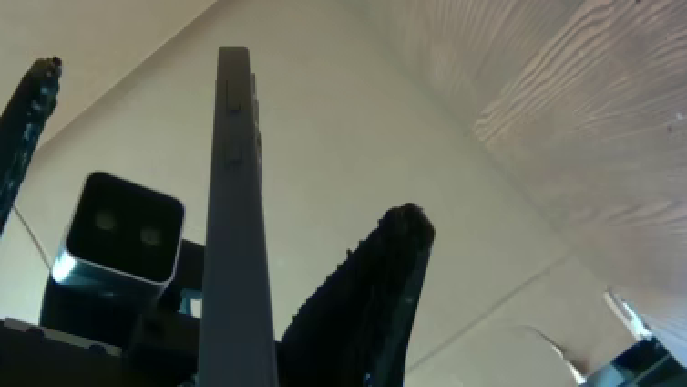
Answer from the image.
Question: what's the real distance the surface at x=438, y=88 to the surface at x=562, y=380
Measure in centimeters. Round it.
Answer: Somewhere around 46 centimeters.

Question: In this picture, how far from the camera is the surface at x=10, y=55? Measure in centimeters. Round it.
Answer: 65 centimeters.

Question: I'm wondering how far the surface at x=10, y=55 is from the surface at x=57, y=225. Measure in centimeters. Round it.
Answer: approx 35 centimeters

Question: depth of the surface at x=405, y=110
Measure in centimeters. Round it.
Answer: Close to 95 centimeters.

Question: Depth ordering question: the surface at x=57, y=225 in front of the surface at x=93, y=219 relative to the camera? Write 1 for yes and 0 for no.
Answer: 0

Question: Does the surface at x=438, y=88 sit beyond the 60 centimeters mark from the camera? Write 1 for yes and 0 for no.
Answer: 1

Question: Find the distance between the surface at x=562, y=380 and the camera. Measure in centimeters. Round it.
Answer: Looks like 91 centimeters.

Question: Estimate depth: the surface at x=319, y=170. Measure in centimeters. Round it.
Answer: Roughly 94 centimeters.

